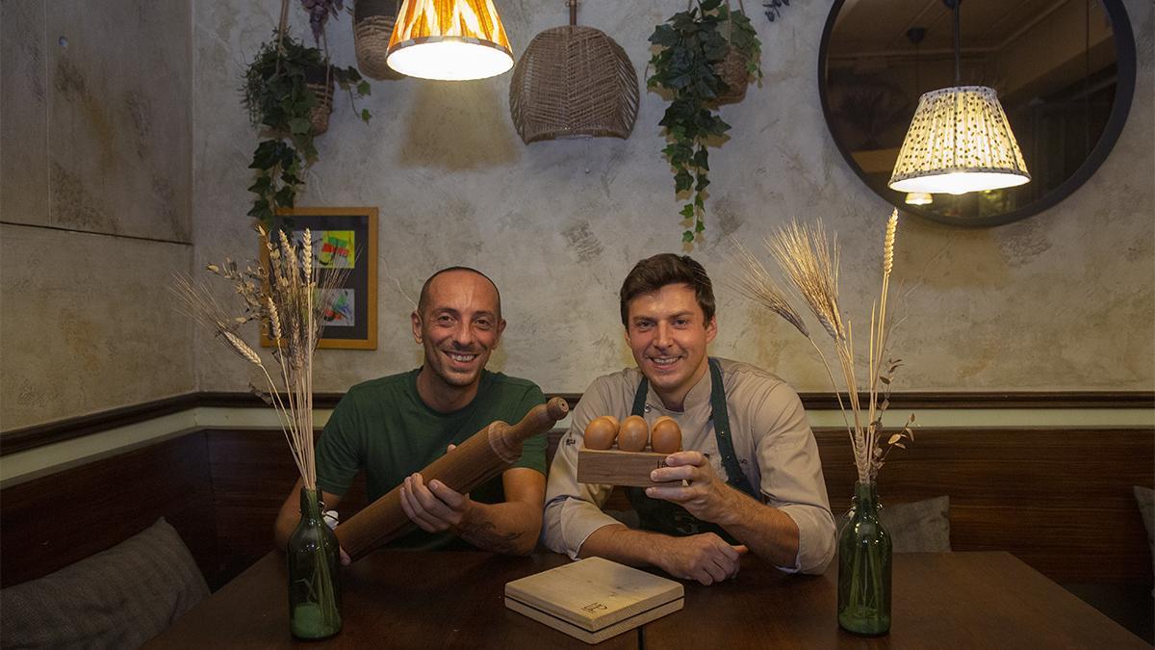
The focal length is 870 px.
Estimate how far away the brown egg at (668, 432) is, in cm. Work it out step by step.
Edges: (666, 416), (666, 454)
Actual size ≈ 7.6 cm
Apparent size = 454 - 416 = 38 px
Depth = focal length · actual size / apparent size = 870 · 7.6 / 38 = 174.0 cm
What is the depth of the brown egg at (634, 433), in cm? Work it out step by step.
Edges: (632, 415), (632, 451)
Actual size ≈ 7.4 cm
Apparent size = 451 - 415 = 36 px
Depth = focal length · actual size / apparent size = 870 · 7.4 / 36 = 178.8 cm
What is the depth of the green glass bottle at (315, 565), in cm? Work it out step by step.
Edges: (310, 488), (316, 641)
Actual size ≈ 28.1 cm
Apparent size = √((316 - 310)² + (641 - 488)²) = 153 px
Depth = focal length · actual size / apparent size = 870 · 28.1 / 153 = 159.8 cm
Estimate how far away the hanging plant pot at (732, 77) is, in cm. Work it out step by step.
Edges: (734, 49), (734, 103)
Actual size ≈ 18.8 cm
Apparent size = 103 - 49 = 54 px
Depth = focal length · actual size / apparent size = 870 · 18.8 / 54 = 302.9 cm
